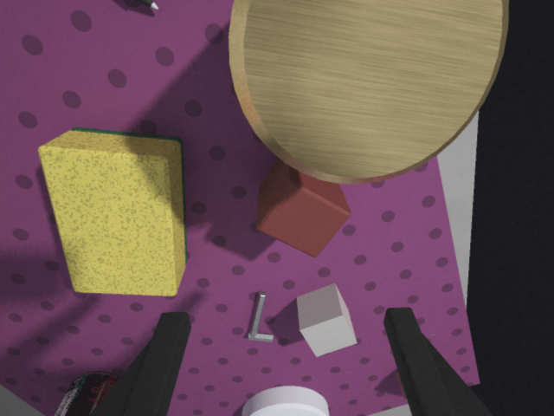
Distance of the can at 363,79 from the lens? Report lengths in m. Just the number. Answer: 0.087
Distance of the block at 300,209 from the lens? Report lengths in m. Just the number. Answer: 0.172
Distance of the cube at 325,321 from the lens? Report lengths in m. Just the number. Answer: 0.240
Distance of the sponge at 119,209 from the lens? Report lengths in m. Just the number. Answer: 0.189
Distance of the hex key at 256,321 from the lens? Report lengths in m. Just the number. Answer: 0.276
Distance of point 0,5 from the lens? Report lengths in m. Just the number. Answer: 0.174
